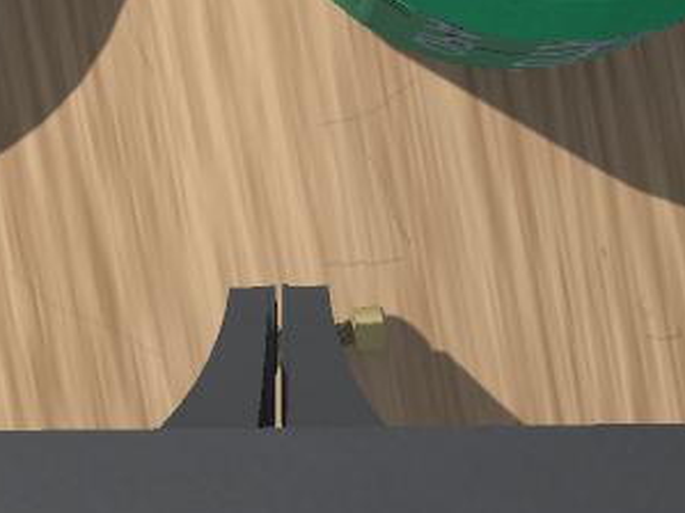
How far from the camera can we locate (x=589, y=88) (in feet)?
0.465

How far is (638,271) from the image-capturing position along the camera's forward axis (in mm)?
144

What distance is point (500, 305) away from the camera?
0.144 m

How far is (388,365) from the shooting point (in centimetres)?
14.4

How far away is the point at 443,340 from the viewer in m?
0.144

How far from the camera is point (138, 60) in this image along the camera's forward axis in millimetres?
139

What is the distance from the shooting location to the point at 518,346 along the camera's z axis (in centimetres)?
14.5

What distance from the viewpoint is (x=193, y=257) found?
0.142 m
